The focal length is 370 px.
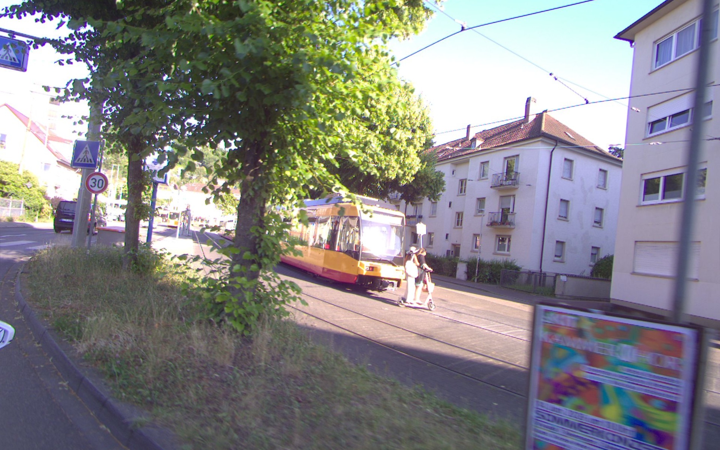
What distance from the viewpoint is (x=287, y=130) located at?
4.29m

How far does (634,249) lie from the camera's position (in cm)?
1705

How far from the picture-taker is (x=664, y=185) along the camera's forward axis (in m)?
16.0

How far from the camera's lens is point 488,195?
29653 millimetres

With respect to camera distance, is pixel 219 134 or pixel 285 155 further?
pixel 285 155

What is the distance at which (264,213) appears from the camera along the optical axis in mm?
4860

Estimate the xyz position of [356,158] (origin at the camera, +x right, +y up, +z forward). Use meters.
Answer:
(-0.07, 1.08, 5.46)

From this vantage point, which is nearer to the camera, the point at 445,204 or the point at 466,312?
the point at 466,312

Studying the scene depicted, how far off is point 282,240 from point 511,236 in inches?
998

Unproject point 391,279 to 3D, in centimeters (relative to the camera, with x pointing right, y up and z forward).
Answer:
(112, -161, 1384)

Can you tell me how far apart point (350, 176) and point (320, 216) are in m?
8.75

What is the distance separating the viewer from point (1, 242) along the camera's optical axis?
1429cm

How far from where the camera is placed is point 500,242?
28.2m

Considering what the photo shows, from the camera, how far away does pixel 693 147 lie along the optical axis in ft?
5.46

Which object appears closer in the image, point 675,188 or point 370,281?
point 370,281

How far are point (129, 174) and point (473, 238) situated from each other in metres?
26.9

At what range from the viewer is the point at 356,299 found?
36.8ft

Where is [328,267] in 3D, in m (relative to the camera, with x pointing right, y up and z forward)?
(-1.24, -1.17, 13.77)

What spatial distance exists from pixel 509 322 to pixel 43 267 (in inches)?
443

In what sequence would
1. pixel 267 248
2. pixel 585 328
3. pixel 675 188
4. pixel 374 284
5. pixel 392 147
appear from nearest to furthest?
pixel 267 248 → pixel 392 147 → pixel 585 328 → pixel 374 284 → pixel 675 188

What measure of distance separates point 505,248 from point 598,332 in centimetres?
1792

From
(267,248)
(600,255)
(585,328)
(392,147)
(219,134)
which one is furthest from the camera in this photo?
(600,255)

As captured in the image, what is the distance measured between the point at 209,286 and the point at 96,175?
502 cm
